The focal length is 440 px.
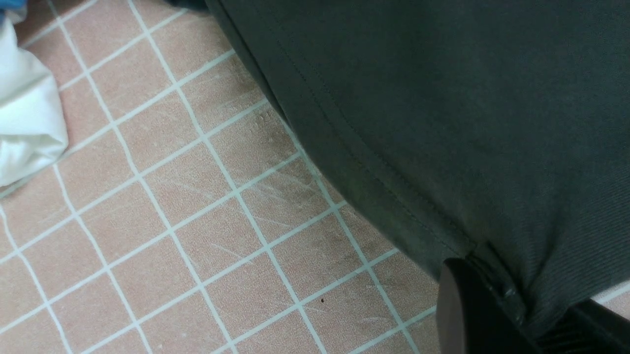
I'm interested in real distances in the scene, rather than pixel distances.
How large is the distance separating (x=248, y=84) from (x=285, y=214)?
0.085m

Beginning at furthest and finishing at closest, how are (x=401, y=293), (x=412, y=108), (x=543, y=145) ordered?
(x=401, y=293)
(x=412, y=108)
(x=543, y=145)

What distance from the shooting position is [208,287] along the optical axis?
0.906 feet

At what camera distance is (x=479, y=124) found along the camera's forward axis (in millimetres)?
218

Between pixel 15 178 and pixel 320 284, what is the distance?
0.672 feet

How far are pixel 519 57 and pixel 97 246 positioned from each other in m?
0.271

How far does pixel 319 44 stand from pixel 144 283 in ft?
0.596

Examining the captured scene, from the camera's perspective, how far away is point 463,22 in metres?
0.239

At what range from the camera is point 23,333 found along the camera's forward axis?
0.949 ft

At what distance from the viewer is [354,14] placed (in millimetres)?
257

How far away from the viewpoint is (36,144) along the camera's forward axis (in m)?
0.277

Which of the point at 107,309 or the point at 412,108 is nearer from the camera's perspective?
the point at 412,108

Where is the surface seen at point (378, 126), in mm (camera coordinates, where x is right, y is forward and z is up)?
(32, 229, 29)

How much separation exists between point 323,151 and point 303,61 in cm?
5.6

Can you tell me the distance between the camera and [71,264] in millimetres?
287

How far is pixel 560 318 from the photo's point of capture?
0.294ft

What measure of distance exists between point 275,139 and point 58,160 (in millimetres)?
144

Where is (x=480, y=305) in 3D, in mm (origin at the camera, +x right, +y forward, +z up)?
(34, 93, -26)

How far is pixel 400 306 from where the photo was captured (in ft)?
0.859

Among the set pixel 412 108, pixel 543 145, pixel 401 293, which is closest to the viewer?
pixel 543 145

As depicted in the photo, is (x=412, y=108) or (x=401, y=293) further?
(x=401, y=293)

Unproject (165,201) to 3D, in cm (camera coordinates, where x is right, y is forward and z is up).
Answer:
(-9.6, 28.1, -1.2)

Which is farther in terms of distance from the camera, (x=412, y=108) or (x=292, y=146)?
(x=292, y=146)
